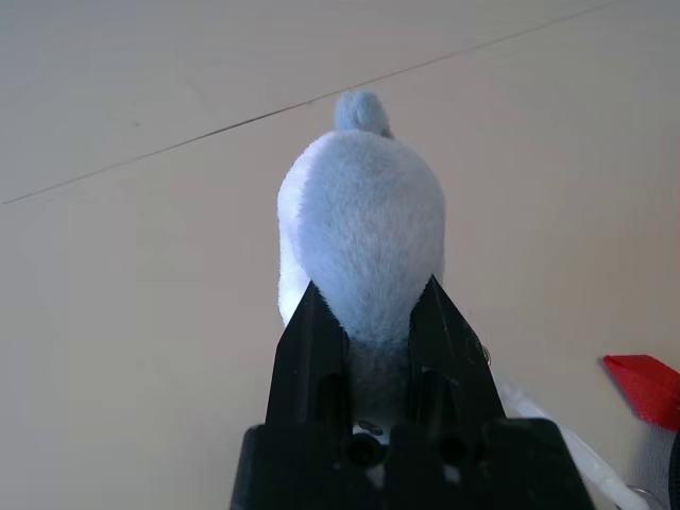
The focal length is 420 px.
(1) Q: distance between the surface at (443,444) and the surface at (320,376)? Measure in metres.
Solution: 0.024 m
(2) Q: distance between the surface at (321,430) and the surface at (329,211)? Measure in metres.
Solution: 0.049 m
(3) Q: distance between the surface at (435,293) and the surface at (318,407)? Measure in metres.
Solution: 0.040 m
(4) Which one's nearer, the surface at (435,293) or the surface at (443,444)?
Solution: the surface at (443,444)
